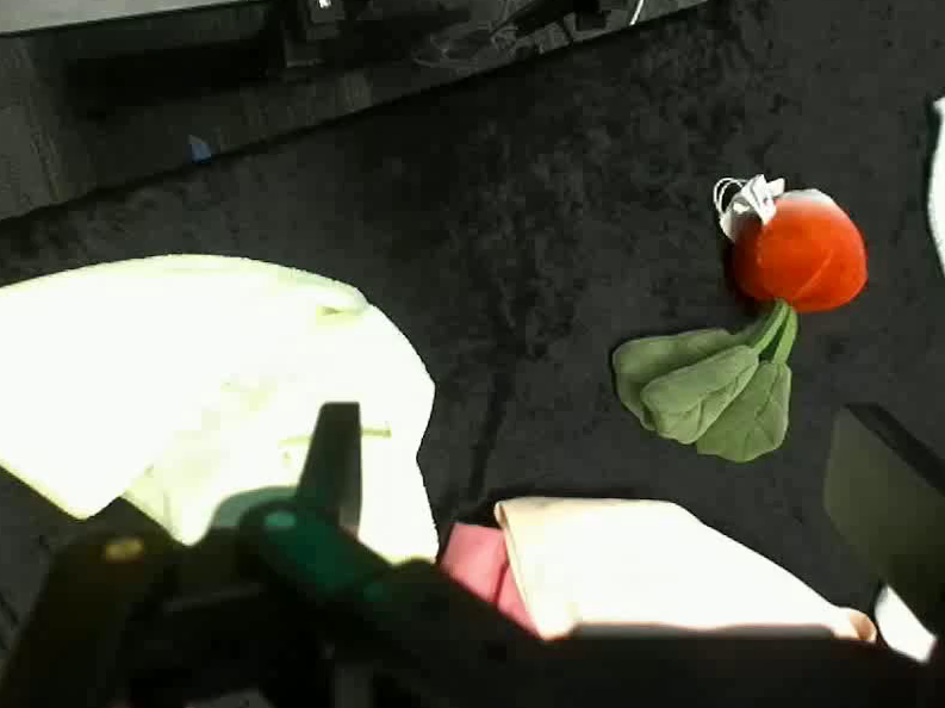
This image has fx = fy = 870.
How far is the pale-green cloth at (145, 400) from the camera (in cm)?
49.9
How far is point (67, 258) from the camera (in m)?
0.474
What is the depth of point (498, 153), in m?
0.538
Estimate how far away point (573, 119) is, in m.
0.550
